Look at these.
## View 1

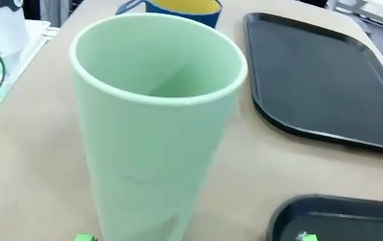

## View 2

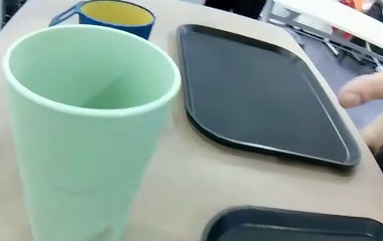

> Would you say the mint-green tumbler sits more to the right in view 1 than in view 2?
yes
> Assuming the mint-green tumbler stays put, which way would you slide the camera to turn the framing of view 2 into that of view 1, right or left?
left
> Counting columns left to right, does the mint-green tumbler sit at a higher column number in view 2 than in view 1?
no
